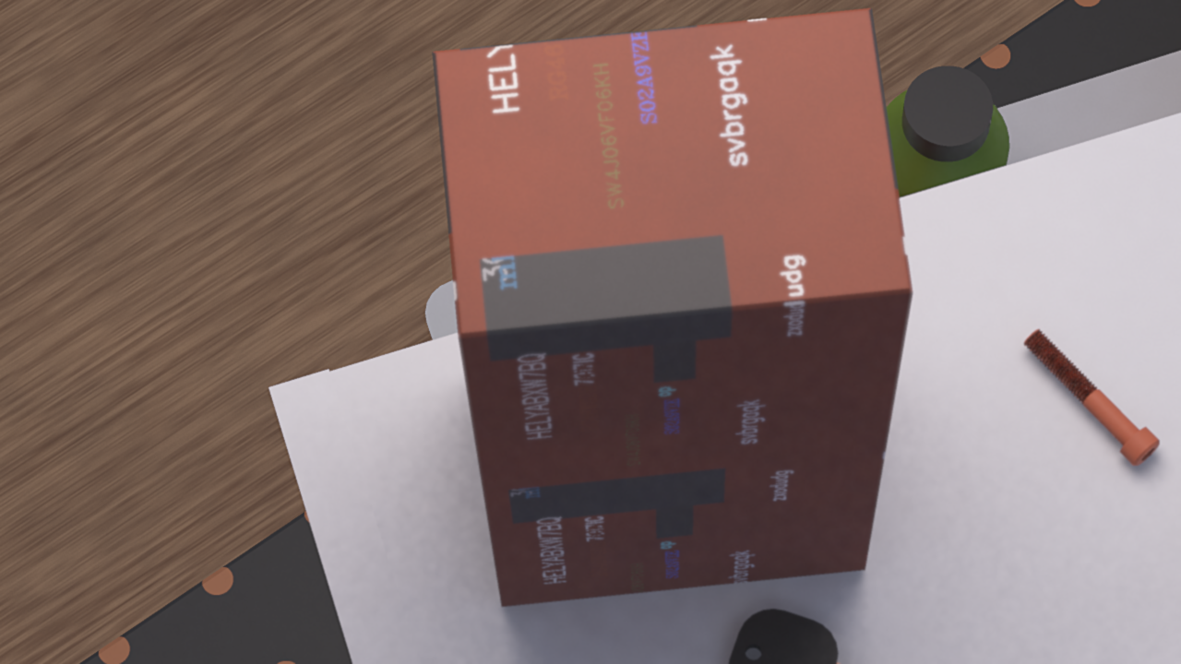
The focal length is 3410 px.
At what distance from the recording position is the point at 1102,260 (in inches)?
34.81

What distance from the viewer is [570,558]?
82.1 cm

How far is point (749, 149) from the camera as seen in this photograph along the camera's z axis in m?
0.69

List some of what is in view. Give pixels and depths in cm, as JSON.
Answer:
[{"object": "box", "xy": [675, 300], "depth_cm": 68.3}]

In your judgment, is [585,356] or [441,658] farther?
[441,658]

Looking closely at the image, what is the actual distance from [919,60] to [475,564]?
124.3 centimetres

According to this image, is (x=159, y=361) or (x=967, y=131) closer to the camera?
(x=967, y=131)

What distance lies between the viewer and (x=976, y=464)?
864 mm

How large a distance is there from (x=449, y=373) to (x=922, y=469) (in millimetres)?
123

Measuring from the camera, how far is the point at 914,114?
3.767 ft

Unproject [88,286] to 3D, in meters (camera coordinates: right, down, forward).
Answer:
(-0.297, -0.027, 2.017)

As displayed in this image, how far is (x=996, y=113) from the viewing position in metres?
1.17

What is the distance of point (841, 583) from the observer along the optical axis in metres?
0.85

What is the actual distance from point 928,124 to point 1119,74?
140mm

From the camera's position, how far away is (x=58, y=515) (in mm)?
1964

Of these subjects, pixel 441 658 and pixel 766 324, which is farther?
pixel 441 658

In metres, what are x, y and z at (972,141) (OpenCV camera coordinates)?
(0.128, -0.064, 1.145)

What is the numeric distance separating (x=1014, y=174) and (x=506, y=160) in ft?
0.78
